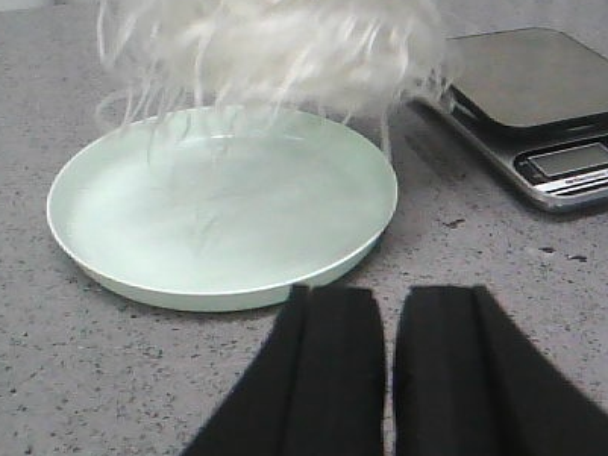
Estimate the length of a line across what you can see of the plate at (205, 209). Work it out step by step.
Real size: about 17.6 cm
Edge pixels: (47, 209), (393, 209)
Size in the image = 393 - 47 = 346 px
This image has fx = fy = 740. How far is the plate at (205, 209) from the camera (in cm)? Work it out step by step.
Distance from the camera = focal length * real size / size in the image = 740 * 17.6 / 346 = 37.6 cm
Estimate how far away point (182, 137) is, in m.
0.467
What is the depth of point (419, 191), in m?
0.446
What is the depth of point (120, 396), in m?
0.305
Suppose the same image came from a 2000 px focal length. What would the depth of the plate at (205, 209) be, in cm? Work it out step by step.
Distance from the camera = focal length * real size / size in the image = 2000 * 17.6 / 346 = 101.7 cm
